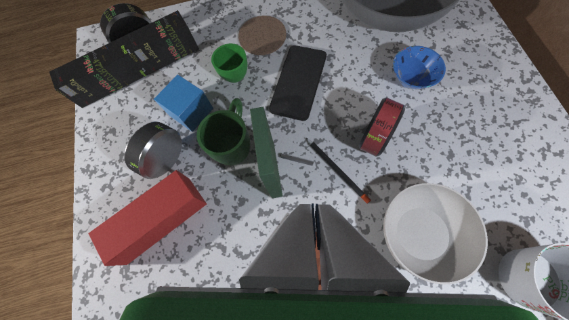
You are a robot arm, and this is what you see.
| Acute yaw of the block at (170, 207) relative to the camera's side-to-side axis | 38° |
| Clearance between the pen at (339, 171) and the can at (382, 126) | 0.04 meters |
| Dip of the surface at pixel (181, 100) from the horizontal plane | 0° |
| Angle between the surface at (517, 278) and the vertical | 4° |
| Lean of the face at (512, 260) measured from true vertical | 5° |
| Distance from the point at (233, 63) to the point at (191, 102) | 0.13 meters |
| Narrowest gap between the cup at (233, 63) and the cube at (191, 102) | 0.05 meters |
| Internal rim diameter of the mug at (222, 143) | 0.06 meters |
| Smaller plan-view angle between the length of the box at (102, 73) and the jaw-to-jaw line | 32° |
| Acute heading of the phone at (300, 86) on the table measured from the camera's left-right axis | 74° |
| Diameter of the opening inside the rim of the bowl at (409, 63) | 0.08 meters |
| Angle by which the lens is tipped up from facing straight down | 20° |
